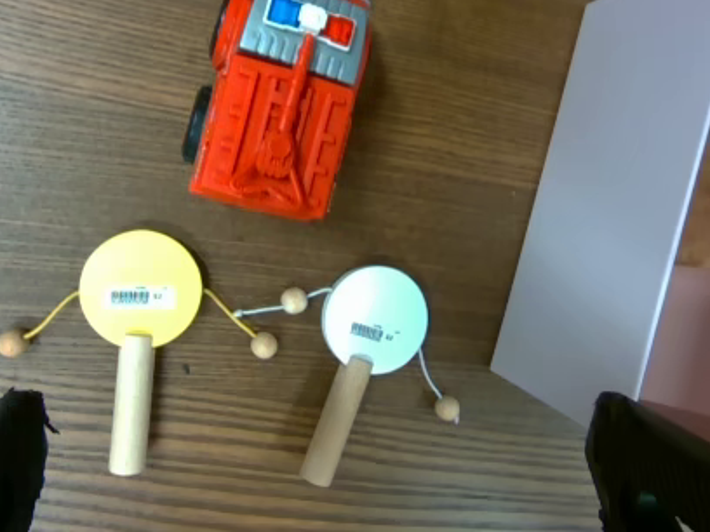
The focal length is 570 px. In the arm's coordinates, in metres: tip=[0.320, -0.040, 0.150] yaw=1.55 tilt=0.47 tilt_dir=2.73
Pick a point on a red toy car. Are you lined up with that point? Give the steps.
Red toy car: at (263, 146)
Going straight down, the gripper lands at: (249, 285)
Gap right in the picture ≈ -0.001 m
Gap up in the picture ≈ 0.055 m
Picture right, in the arm's axes = (cos(yaw), sin(yaw)) = (cos(1.55), sin(1.55)) = (0.021, 1.000)
Picture up, in the arm's axes = (-sin(yaw), cos(yaw)) = (-1.000, 0.021)
Move = gap right * picture right + gap up * picture up = -0.001 * (0.021, 1.000) + 0.055 * (-1.000, 0.021) = (-0.055, 0.000) m
Goal = tip + move = (0.320, -0.040) + (-0.055, 0.000) = (0.265, -0.040) m
Length of the move = sqrt((-0.055)^2 + 0.000^2) = 0.055 m
Lined up (within 0.02 m)? 0.055 >= 0.02, so no
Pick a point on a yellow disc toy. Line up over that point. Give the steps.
Yellow disc toy: at (140, 291)
Going straight down, the gripper lands at: (249, 285)
Gap right in the picture ≈ -0.047 m
Gap up in the picture ≈ 0.000 m
Picture right, in the arm's axes = (cos(yaw), sin(yaw)) = (cos(1.55), sin(1.55)) = (0.021, 1.000)
Picture up, in the arm's axes = (-sin(yaw), cos(yaw)) = (-1.000, 0.021)
Move = gap right * picture right + gap up * picture up = -0.047 * (0.021, 1.000) + 0.000 * (-1.000, 0.021) = (-0.001, -0.047) m
Goal = tip + move = (0.320, -0.040) + (-0.001, -0.047) = (0.319, -0.087) m
Length of the move = sqrt((-0.001)^2 + (-0.047)^2) = 0.047 m
Lined up to begin with (within 0.02 m)? 0.047 >= 0.02, so no
